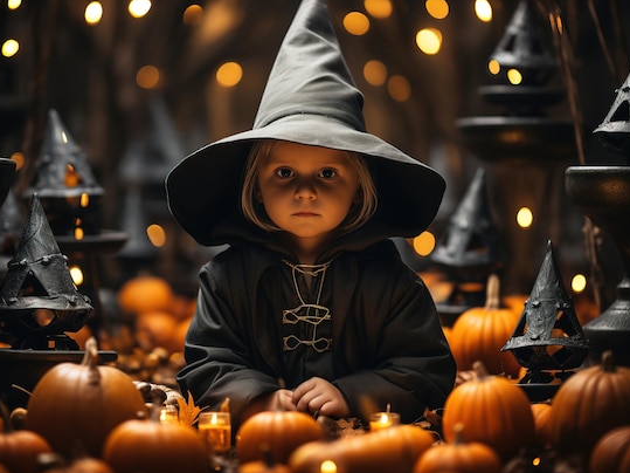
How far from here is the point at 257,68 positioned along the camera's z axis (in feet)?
41.6

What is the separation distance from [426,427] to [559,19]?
172cm

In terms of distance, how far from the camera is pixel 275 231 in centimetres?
451

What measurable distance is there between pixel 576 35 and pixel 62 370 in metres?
3.20

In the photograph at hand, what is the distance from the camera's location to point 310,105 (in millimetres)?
4425

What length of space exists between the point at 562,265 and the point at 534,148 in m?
2.02

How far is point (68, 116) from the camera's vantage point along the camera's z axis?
10915 mm

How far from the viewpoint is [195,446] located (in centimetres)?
333

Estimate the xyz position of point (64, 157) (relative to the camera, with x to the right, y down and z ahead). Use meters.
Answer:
(-1.02, -0.32, 5.57)

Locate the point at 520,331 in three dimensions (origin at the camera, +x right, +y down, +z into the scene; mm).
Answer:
(655, 303, 4356)

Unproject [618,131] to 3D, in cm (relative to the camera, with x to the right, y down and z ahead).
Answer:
(95, -33, 428)

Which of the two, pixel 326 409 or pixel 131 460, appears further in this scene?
pixel 326 409

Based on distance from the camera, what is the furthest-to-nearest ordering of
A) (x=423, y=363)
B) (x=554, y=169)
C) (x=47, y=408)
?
(x=554, y=169) > (x=423, y=363) > (x=47, y=408)

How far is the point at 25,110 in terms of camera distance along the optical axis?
8830 mm

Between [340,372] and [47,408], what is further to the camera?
[340,372]

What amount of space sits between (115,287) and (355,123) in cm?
362

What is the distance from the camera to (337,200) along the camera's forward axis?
438 cm

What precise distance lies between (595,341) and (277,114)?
4.14ft

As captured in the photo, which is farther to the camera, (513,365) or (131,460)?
(513,365)

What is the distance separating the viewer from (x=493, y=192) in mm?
8512

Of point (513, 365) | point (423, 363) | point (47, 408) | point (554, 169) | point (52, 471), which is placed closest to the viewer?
point (52, 471)

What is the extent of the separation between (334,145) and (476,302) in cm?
169

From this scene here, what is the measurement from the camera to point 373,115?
12.8m
